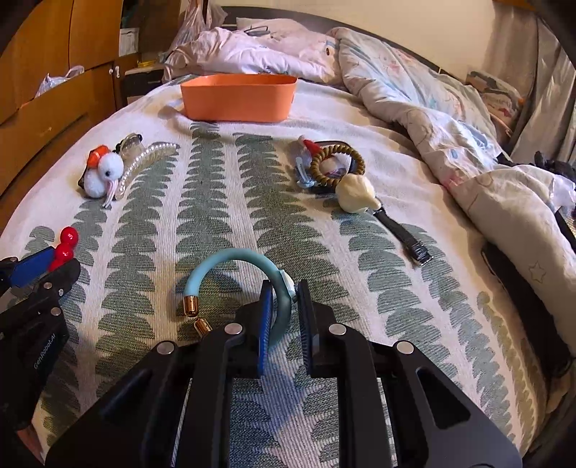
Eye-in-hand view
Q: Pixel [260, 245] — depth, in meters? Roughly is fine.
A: 0.16 m
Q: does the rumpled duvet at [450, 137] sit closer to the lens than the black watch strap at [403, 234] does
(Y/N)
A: N
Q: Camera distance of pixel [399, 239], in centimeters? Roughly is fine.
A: 18 cm
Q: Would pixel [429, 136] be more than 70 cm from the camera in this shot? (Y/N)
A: N
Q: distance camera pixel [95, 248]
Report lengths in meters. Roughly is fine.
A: 0.14 m
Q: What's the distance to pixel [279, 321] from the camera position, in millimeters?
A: 110 mm
